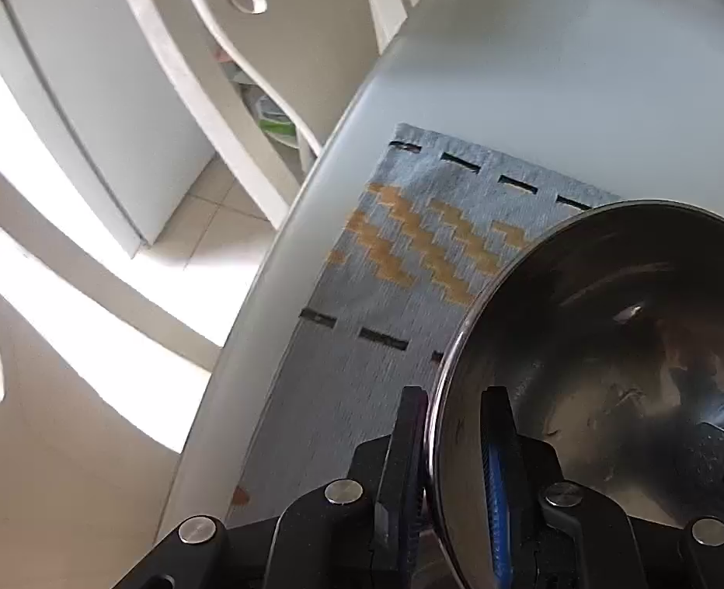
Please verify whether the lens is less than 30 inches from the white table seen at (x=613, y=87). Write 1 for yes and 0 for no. 1
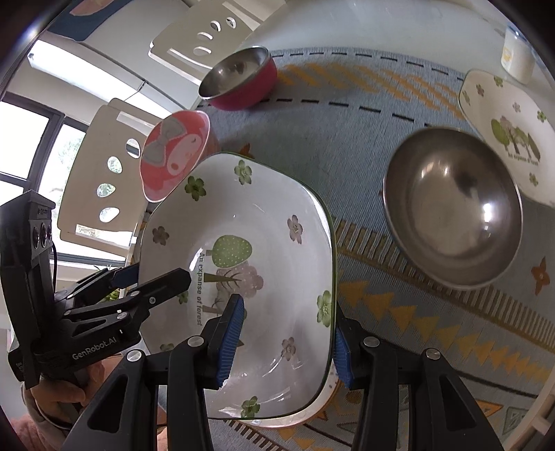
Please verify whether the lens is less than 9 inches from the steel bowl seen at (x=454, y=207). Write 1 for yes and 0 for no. 1
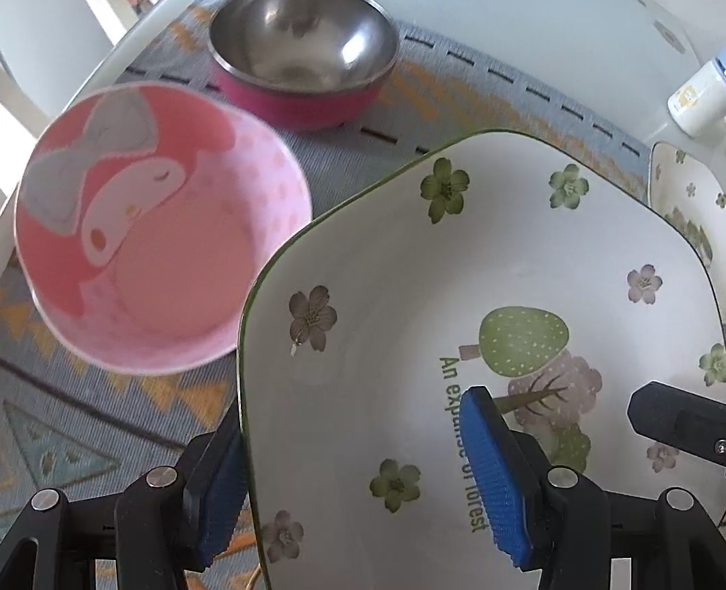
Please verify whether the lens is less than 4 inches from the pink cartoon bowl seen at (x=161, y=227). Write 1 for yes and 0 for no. 0
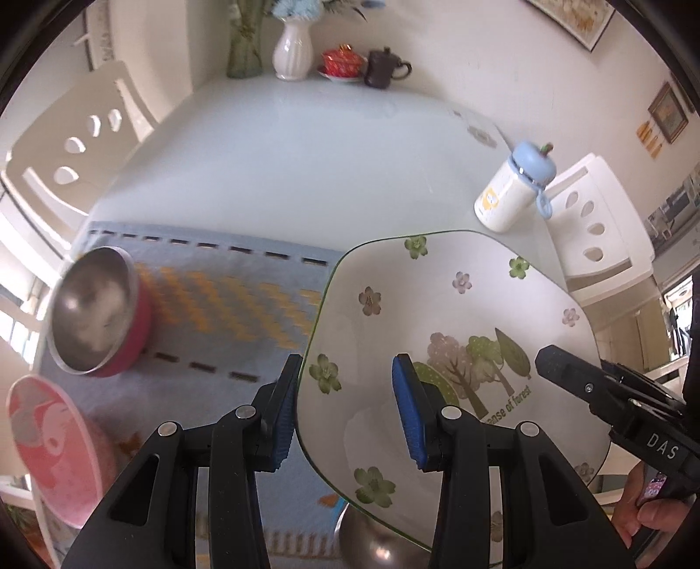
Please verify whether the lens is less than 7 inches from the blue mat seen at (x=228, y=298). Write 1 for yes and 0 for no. 0
